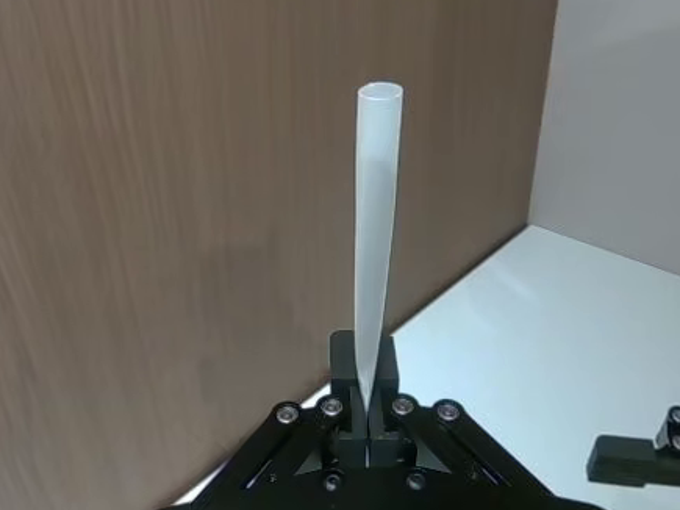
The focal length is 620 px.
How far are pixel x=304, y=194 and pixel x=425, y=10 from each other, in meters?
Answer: It's about 0.158 metres.
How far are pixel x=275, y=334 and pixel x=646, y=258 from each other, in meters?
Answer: It's about 0.380 metres.
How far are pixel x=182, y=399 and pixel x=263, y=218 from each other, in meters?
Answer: It's about 0.124 metres.
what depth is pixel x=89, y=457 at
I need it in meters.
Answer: Its depth is about 0.349 metres.
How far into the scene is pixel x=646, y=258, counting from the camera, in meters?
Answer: Depth: 0.598 metres.
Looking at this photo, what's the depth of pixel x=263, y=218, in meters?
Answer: 0.389 metres, roughly.
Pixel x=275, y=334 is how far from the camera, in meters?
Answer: 0.444 metres, roughly.
